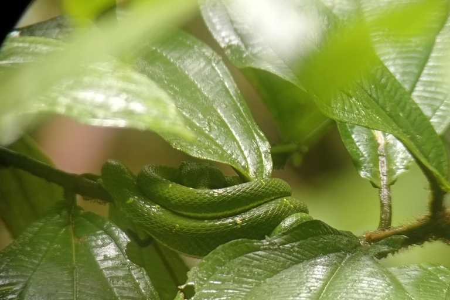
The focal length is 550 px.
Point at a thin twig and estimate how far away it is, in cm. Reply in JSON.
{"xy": [383, 186], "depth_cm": 30.6}
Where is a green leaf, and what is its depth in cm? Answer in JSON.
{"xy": [205, 102], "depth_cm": 29.1}
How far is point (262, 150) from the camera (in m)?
0.291
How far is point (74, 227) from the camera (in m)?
0.279
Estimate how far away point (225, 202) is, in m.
0.302
